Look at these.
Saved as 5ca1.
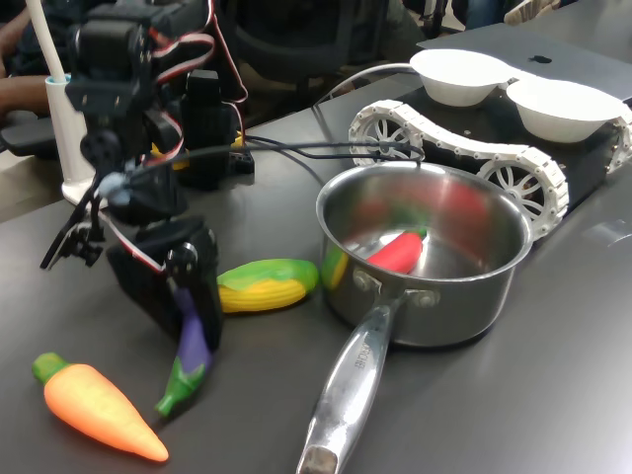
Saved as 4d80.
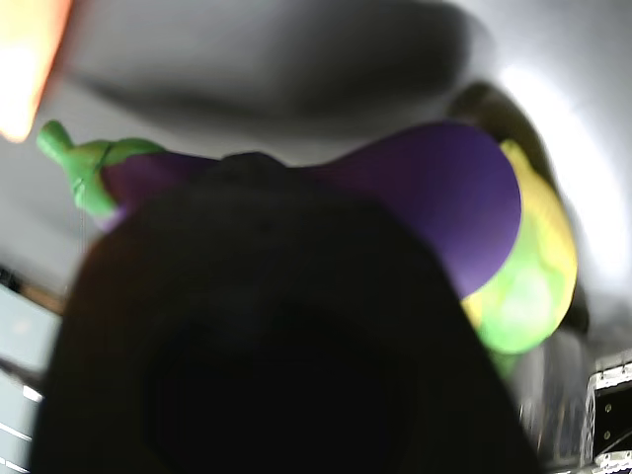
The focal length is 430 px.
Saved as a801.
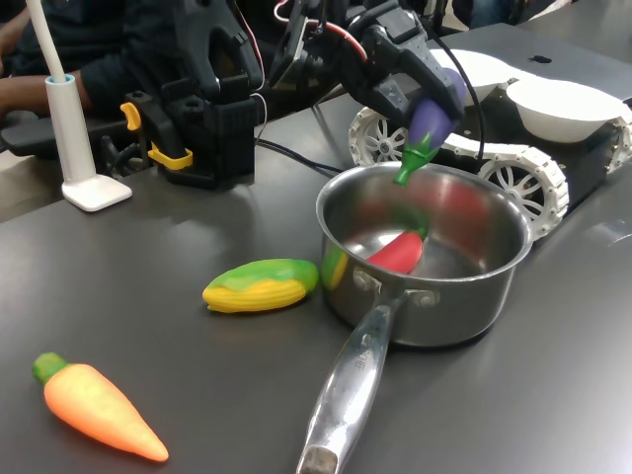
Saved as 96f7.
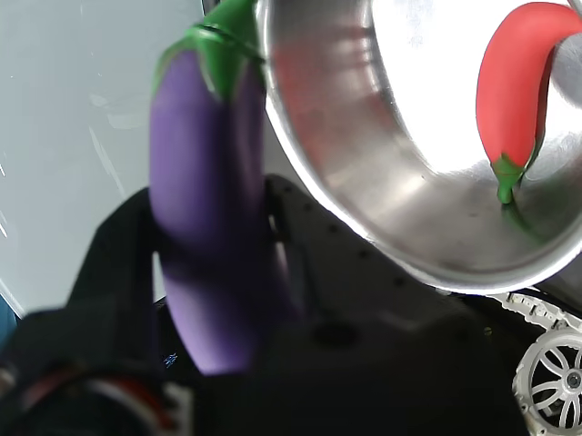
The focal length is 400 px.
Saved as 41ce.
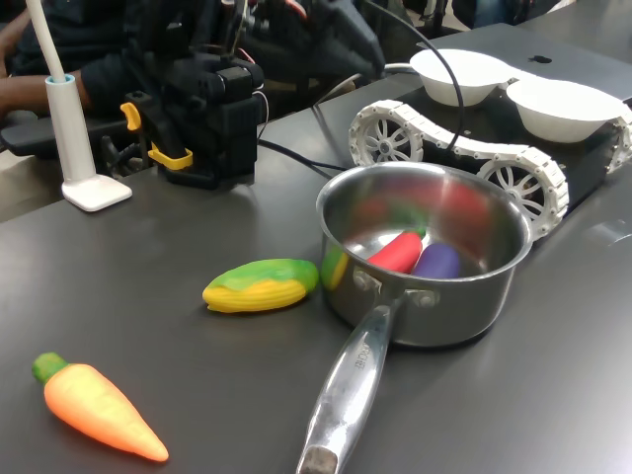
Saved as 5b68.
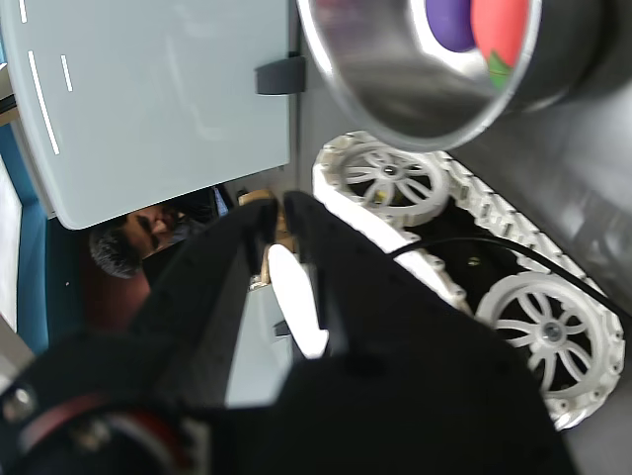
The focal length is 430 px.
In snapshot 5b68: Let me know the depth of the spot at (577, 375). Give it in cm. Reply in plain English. Its depth is about 19.6 cm.
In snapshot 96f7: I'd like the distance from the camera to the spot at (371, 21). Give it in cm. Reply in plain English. Looks like 24.4 cm.
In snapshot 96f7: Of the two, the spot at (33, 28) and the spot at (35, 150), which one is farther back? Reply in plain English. the spot at (35, 150)
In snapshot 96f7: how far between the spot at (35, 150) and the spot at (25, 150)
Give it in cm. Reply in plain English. They're about 1.2 cm apart.
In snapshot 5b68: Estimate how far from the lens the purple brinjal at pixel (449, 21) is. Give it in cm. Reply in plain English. The camera is 24.0 cm from the purple brinjal at pixel (449, 21).
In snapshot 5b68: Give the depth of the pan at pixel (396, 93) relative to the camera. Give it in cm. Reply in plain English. Approximately 28.5 cm.
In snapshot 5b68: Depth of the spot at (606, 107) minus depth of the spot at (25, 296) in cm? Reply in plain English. Something like -318.5 cm.
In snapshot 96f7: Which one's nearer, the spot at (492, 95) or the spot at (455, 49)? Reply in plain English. The spot at (492, 95) is in front.
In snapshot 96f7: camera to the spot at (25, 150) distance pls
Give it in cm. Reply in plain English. Depth: 33.3 cm.
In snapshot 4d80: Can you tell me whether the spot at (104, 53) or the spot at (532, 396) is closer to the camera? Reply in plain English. The nearer one is the spot at (104, 53).
